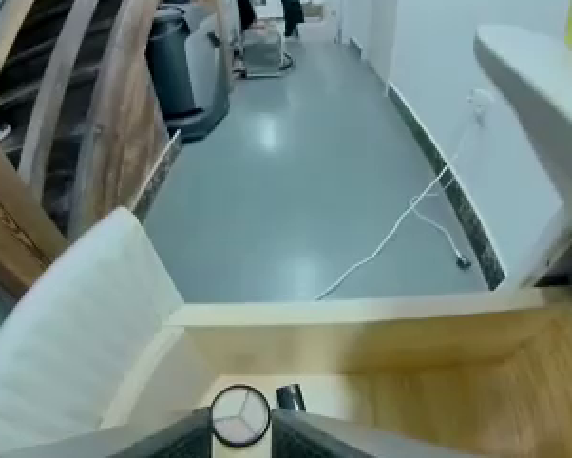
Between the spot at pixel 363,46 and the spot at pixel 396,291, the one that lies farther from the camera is the spot at pixel 363,46.
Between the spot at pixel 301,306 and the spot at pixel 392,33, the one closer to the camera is the spot at pixel 301,306.
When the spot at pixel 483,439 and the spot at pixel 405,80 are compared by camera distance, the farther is the spot at pixel 405,80.
